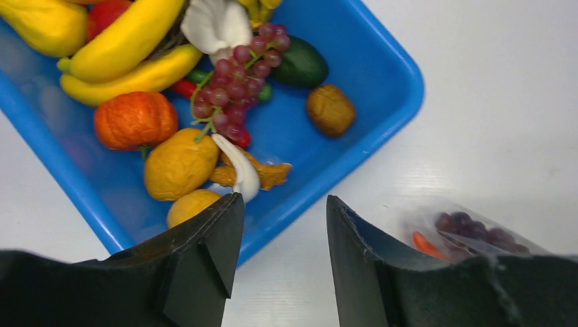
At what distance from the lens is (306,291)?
355mm

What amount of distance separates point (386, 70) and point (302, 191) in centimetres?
15.2

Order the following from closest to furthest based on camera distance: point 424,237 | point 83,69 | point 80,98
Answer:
point 83,69 → point 80,98 → point 424,237

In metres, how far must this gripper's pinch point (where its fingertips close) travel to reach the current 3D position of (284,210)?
0.095

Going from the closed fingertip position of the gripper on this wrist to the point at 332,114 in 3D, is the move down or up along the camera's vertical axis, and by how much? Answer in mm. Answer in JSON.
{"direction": "up", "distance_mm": 78}

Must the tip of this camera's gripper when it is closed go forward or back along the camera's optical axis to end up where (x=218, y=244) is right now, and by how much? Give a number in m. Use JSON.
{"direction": "back", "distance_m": 0.046}

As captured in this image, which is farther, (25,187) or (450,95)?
(450,95)

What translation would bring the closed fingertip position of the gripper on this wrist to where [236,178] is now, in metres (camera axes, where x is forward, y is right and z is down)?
(0.163, -0.055, -0.004)

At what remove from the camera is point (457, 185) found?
15.88 inches

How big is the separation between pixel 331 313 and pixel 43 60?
437 mm

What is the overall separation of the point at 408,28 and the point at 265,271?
39.5 centimetres

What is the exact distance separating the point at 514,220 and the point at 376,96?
10.92 inches

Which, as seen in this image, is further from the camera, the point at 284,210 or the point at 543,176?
the point at 543,176

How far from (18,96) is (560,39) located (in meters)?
0.702

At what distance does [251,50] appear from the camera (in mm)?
314

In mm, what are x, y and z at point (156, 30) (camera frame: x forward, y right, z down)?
(288, -134, -134)

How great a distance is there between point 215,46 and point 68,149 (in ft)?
0.541

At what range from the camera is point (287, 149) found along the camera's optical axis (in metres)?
0.375

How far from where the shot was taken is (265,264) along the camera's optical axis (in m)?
0.354

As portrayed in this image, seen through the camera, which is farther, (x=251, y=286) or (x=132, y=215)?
(x=251, y=286)

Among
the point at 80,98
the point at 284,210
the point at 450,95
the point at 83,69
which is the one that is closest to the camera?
the point at 284,210

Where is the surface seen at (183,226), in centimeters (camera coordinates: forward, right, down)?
(9.9, -3.7, 2.0)

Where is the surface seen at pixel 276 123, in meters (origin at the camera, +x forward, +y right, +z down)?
(0.377, -0.021, -0.055)

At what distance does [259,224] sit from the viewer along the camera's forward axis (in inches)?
9.43

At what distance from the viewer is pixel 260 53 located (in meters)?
0.320

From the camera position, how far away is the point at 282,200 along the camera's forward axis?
0.849ft

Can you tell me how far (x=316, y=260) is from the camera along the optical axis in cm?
36.2
